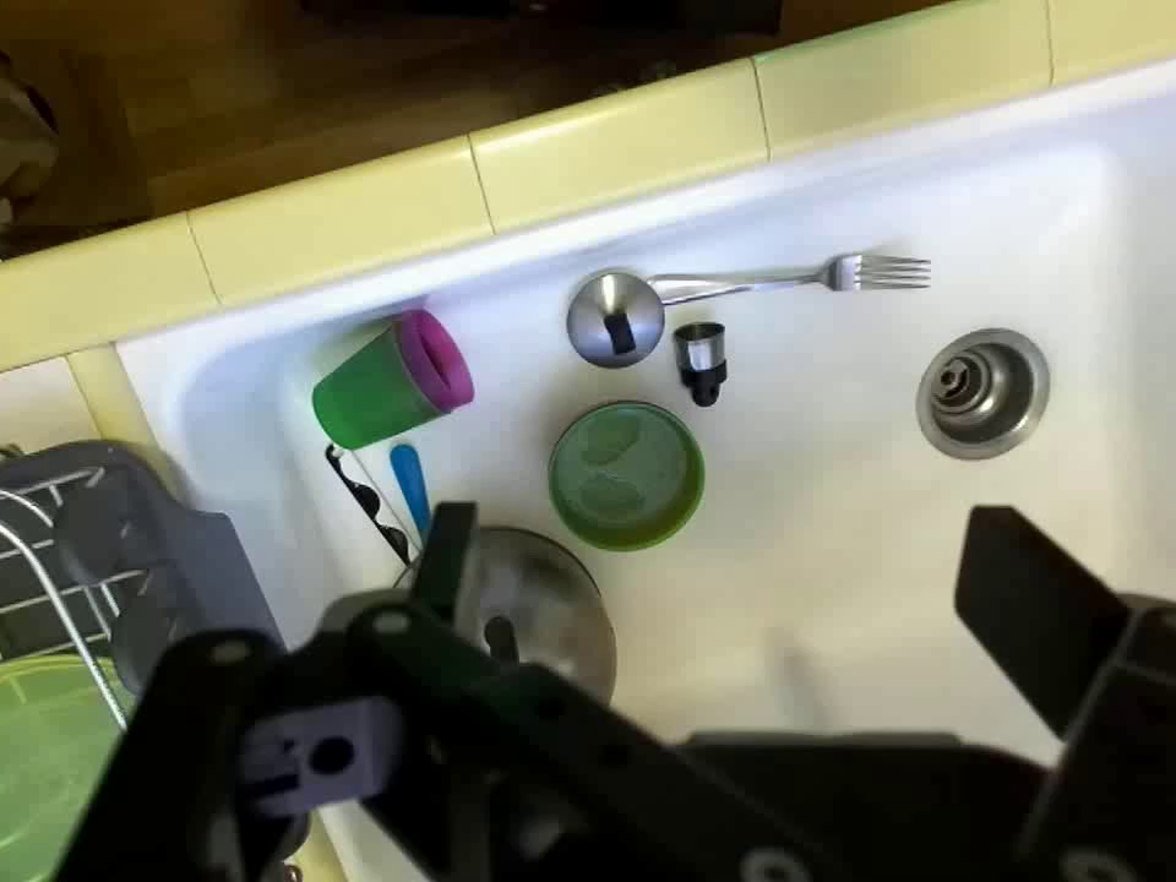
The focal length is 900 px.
### Now find how far the fork at (858, 272) is from the green bowl at (625, 477).
roughly 9.1 in

### Could you estimate how far the green bowl at (625, 477) is from the camera?
roughly 27.3 in

### Let's figure out how wide the green bowl at (625, 477) is.
roughly 4.7 in

